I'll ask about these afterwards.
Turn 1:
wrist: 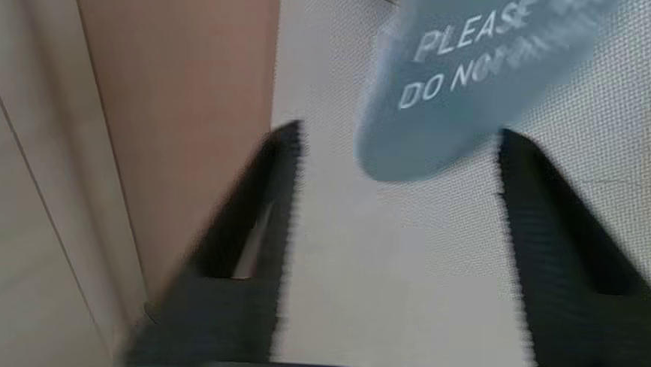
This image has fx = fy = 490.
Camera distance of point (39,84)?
50.2 centimetres.

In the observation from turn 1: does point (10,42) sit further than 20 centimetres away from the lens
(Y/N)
Y.

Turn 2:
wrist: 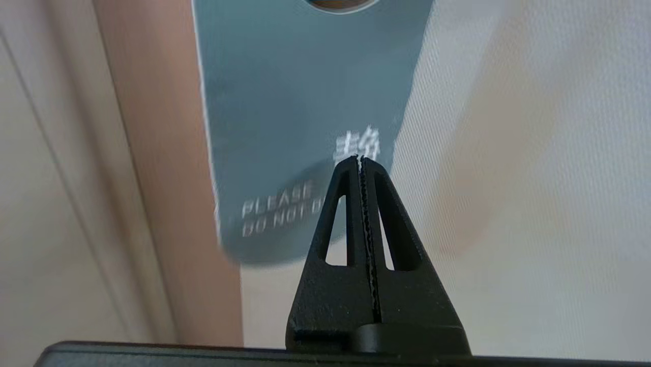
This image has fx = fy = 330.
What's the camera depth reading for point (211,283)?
58.0 centimetres.

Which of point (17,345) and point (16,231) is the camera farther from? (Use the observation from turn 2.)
Point (17,345).

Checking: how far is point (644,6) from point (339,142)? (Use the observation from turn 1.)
15.3 centimetres.

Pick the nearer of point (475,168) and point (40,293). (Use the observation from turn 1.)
Point (475,168).

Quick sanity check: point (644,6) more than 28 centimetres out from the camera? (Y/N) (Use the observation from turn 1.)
N.

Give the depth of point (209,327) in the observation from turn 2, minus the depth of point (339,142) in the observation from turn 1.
43.2 centimetres.

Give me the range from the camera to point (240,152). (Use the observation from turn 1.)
44.1 centimetres.

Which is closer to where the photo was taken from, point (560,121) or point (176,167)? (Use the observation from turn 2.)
Point (560,121).

